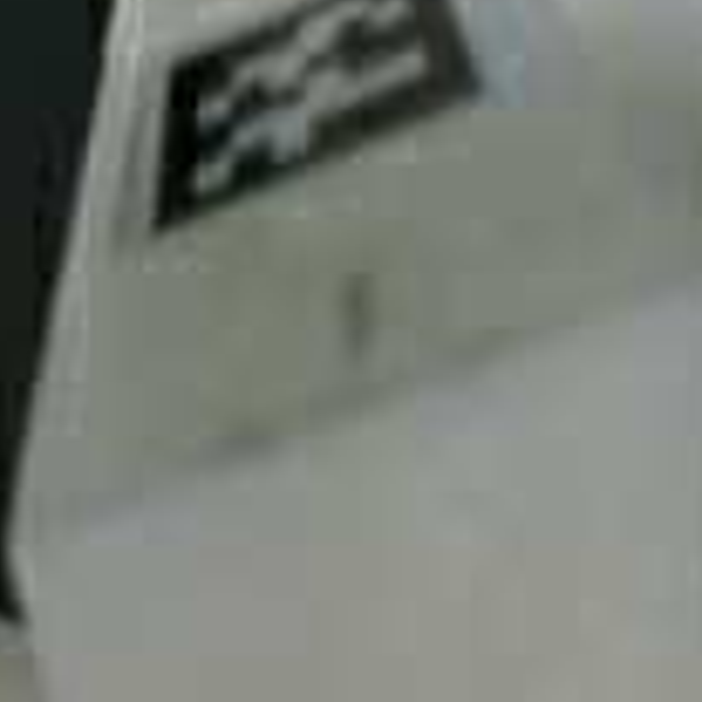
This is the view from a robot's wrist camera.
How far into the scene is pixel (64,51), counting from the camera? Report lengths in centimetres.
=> 13.6 cm
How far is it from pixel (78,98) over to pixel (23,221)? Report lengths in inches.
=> 0.5 in
